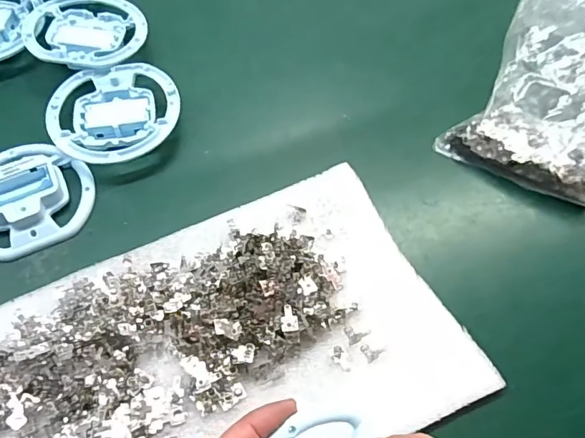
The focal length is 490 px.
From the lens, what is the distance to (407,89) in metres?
0.45

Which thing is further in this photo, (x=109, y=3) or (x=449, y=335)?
(x=109, y=3)

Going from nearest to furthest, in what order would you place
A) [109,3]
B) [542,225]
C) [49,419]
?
1. [49,419]
2. [542,225]
3. [109,3]

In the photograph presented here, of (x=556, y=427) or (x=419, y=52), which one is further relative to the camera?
(x=419, y=52)

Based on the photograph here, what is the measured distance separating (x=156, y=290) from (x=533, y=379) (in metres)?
0.25

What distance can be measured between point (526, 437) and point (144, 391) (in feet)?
0.76

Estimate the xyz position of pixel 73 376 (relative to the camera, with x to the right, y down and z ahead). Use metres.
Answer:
(-0.134, 0.097, 0.278)

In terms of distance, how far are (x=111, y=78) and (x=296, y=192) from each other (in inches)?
7.64

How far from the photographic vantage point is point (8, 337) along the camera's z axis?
28.9 centimetres

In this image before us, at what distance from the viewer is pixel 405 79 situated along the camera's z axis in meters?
0.46

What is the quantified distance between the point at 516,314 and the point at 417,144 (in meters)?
0.15

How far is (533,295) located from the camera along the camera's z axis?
1.163 ft

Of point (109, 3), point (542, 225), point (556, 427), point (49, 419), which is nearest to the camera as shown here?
point (49, 419)

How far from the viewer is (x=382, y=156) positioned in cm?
40.7

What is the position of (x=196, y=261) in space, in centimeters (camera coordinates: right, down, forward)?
(-6.7, 3.0, 32.9)

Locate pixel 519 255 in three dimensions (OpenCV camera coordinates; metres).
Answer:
(0.160, 0.029, 0.371)

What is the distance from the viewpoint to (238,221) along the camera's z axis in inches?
13.78

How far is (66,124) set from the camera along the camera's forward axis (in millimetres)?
389

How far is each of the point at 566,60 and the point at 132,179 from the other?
351 millimetres

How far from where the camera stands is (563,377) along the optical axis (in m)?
0.33

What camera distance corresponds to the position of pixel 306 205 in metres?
0.37

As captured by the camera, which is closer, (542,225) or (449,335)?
(449,335)

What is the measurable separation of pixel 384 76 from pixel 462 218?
0.499ft
